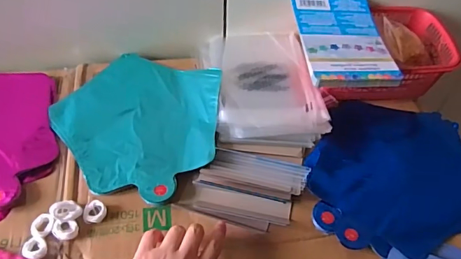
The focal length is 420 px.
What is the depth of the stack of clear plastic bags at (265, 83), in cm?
61.0
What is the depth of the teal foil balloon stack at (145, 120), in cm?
56.5
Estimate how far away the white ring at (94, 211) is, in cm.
49.1
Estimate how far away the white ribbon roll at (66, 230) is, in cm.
47.4
